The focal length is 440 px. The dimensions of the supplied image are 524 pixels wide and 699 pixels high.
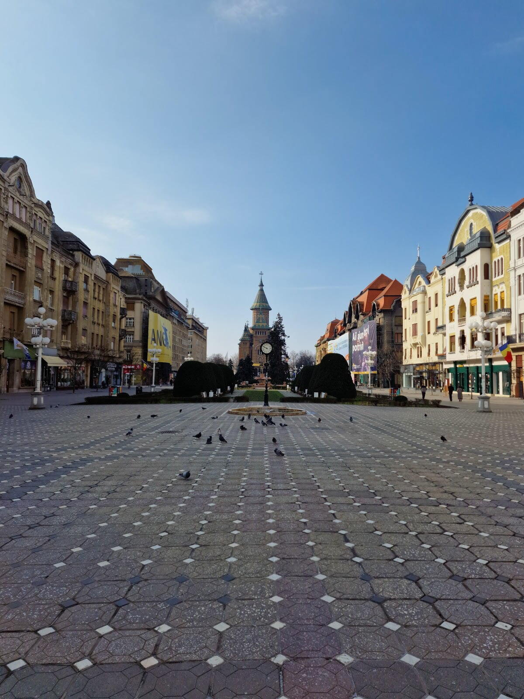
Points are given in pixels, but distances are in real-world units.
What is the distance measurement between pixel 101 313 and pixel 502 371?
4913 cm

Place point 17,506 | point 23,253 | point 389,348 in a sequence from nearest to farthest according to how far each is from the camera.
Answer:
1. point 17,506
2. point 23,253
3. point 389,348

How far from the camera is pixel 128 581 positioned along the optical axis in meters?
4.03

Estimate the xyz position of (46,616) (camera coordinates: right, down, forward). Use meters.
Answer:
(-1.70, 2.10, 3.46)

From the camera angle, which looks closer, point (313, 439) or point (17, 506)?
point (17, 506)

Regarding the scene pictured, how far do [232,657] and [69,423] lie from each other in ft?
53.0

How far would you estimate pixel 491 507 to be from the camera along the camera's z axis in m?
6.36

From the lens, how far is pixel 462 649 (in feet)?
9.99

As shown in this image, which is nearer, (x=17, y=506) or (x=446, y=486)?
(x=17, y=506)

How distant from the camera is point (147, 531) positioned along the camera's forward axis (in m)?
5.32

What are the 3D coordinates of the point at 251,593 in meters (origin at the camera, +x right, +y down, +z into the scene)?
(-0.09, 2.12, 3.82)

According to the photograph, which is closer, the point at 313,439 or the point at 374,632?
the point at 374,632

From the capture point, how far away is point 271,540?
506 centimetres

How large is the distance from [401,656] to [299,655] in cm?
69

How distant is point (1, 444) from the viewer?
1200 centimetres

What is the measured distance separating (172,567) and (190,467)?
16.3 feet

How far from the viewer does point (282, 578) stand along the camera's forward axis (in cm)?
409

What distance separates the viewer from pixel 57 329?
47031 mm

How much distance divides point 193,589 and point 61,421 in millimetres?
16248

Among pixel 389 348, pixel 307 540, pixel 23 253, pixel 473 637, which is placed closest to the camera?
pixel 473 637

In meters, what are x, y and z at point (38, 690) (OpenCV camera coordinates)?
(-1.34, 2.04, 2.63)

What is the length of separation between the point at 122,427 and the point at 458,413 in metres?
17.5

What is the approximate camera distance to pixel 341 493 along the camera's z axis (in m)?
7.14
